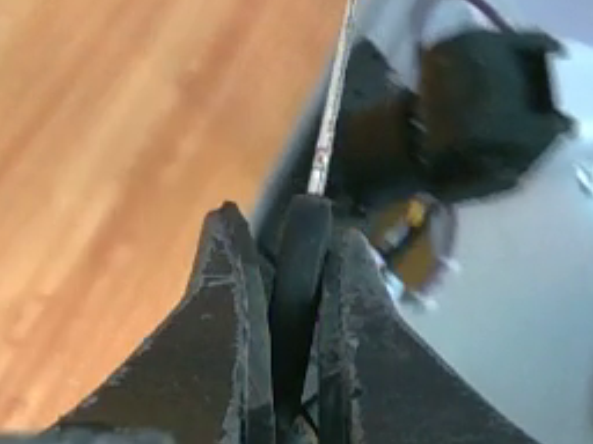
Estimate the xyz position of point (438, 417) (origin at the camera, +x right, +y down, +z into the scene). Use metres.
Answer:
(0.011, 0.016, 0.082)

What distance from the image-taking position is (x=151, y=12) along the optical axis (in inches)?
21.10

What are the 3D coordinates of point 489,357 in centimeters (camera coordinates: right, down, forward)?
(13.5, 9.3, 71.0)

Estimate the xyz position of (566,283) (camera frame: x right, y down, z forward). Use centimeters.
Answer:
(22.2, 5.0, 83.1)

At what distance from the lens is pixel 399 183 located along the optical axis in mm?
592

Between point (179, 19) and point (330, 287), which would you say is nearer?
point (330, 287)

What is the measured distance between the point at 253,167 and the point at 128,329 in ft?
0.44

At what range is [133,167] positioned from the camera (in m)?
0.50

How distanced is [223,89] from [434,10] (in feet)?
0.90

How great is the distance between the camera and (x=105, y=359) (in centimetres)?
46.3

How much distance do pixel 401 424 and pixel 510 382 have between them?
66.7cm

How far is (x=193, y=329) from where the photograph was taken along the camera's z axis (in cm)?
10.3

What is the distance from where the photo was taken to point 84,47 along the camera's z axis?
494 millimetres

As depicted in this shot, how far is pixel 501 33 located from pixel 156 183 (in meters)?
0.20

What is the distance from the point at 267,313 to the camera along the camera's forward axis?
0.362 feet

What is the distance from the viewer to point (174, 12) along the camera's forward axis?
0.55 metres

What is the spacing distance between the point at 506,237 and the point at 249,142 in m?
0.28

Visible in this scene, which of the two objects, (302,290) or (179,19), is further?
(179,19)

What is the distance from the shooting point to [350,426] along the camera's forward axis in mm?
80

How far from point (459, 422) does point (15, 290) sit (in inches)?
14.90
